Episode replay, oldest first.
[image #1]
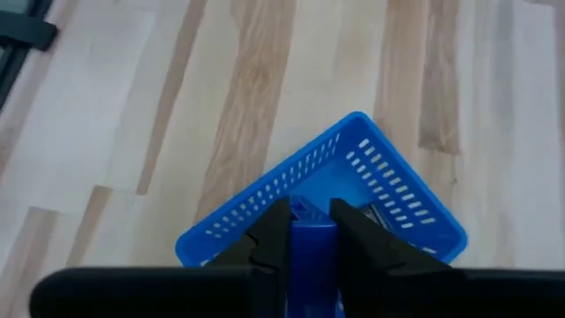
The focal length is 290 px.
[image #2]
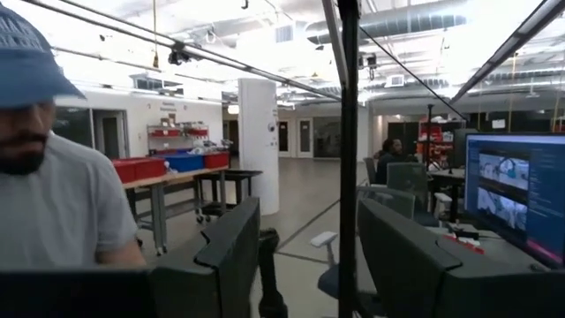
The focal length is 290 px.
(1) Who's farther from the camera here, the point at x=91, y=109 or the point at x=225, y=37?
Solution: point at x=91, y=109
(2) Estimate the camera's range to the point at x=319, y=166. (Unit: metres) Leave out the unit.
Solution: 5.739
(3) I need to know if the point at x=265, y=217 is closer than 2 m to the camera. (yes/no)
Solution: no
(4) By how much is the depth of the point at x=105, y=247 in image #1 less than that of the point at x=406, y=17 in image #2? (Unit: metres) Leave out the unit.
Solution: 3.045
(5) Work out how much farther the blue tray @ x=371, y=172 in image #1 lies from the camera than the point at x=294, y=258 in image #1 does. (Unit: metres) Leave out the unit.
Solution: 0.146
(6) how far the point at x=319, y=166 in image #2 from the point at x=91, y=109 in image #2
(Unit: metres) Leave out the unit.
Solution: 4.459
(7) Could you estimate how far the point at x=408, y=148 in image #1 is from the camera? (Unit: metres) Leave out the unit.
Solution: 0.256
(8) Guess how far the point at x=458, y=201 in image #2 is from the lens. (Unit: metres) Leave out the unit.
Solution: 3.160
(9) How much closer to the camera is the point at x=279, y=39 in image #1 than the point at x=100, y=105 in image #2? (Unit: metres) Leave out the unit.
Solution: 5.087
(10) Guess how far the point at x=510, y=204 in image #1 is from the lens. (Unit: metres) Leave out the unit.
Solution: 0.248
